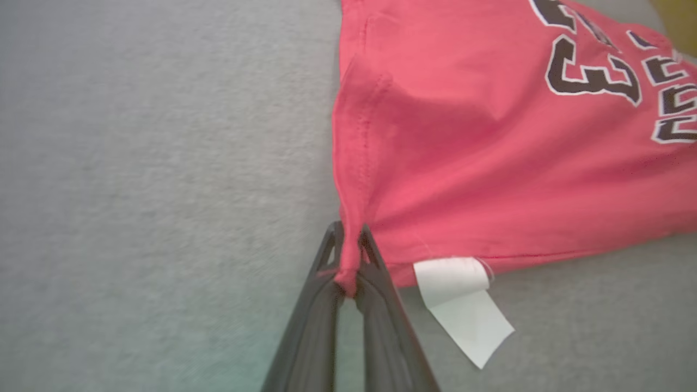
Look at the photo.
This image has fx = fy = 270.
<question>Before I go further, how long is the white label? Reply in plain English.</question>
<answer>Around 2.0in long.</answer>
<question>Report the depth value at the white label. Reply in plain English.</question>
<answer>I'd say 5.0in.</answer>
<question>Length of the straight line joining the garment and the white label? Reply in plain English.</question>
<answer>My estimate is 2.9in.</answer>
